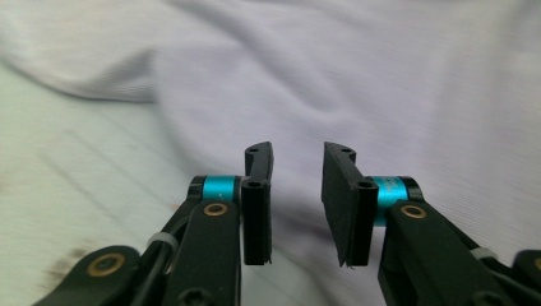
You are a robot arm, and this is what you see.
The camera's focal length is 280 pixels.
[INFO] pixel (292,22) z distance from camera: 22.1 cm
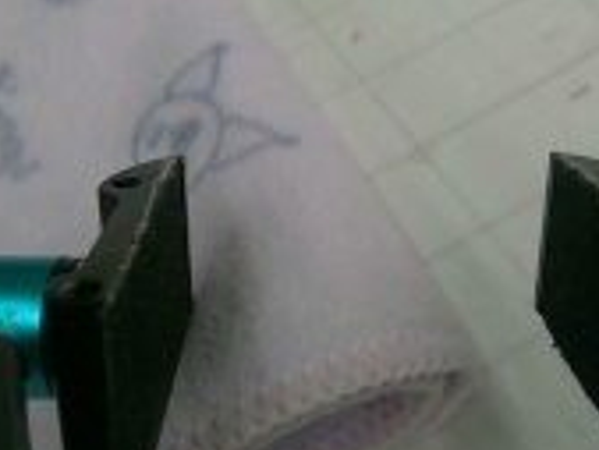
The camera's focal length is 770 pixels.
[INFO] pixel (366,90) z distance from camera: 14.7 cm
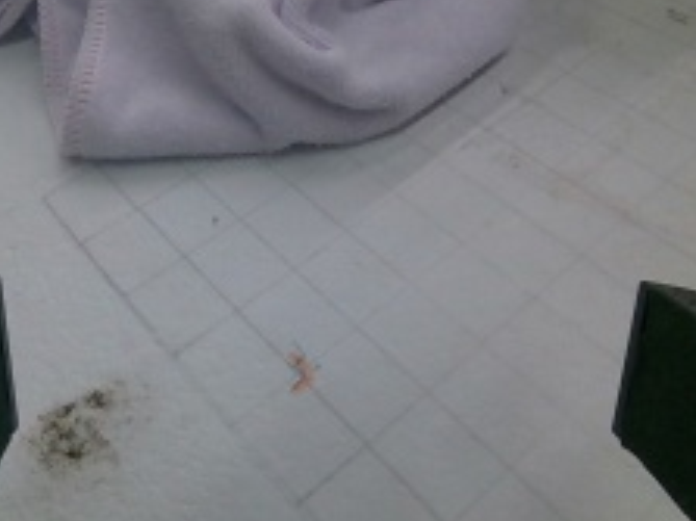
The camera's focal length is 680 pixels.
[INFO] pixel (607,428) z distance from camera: 16.0 cm
